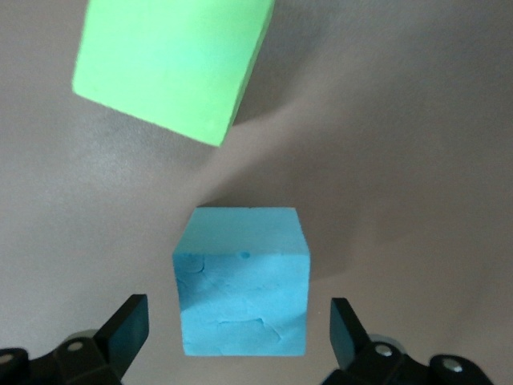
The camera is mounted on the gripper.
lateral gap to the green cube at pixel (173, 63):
Left by 0.020 m
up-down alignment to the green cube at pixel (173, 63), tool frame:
Up by 0.113 m
